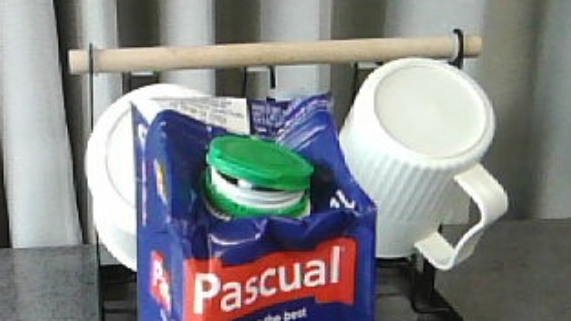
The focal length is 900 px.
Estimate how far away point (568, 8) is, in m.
0.700
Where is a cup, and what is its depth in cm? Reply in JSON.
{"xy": [418, 128], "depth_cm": 48.2}
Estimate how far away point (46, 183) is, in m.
0.702
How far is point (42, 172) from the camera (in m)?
0.698
